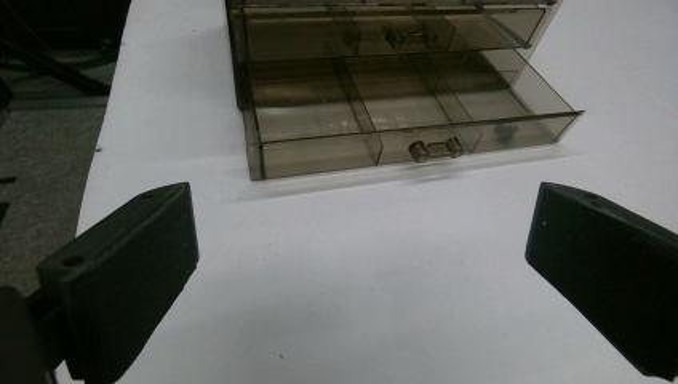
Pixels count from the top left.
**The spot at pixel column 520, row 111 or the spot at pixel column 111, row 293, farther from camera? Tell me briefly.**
I think the spot at pixel column 520, row 111.

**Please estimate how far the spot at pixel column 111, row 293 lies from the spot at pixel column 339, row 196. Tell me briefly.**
My estimate is 0.155 metres.

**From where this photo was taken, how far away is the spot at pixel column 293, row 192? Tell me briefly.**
Looks like 0.207 metres.

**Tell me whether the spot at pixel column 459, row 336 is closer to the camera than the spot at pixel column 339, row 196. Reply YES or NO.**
YES

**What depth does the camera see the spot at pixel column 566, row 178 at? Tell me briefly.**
0.241 metres or so.

